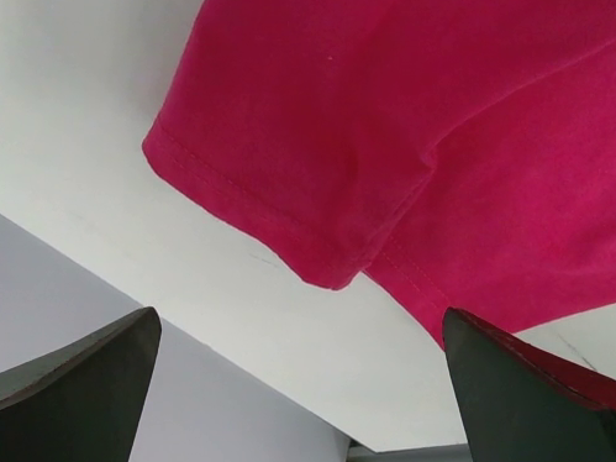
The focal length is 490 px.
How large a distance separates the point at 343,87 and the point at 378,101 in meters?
0.013

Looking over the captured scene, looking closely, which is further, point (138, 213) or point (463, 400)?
point (138, 213)

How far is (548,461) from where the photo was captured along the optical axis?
0.084m

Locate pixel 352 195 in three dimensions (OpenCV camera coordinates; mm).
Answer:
(15, -12, 167)

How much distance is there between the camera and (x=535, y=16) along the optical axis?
0.394 feet

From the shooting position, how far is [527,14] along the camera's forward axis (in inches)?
4.78

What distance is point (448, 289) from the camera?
0.217m

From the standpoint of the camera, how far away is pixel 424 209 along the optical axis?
0.189 metres

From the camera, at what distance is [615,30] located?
109 mm

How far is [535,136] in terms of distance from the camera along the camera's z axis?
0.157m

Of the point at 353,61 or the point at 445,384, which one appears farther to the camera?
the point at 445,384

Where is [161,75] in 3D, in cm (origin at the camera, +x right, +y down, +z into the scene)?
(-5.5, -5.7, 18.2)

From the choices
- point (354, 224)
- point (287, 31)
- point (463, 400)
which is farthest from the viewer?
point (354, 224)

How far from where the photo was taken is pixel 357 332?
0.900ft

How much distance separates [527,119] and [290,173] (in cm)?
7.9

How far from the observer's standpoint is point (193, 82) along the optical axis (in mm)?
165

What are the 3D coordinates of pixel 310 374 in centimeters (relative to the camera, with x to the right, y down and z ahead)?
(0.2, 9.9, 32.9)

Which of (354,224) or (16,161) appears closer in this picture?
(354,224)

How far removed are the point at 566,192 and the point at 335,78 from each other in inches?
3.47

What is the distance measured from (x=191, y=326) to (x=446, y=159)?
21.7 cm

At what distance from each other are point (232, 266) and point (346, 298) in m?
0.063

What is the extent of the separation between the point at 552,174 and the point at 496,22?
61 millimetres

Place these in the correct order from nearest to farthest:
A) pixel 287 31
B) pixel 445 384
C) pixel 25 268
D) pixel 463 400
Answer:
pixel 463 400 < pixel 287 31 < pixel 445 384 < pixel 25 268
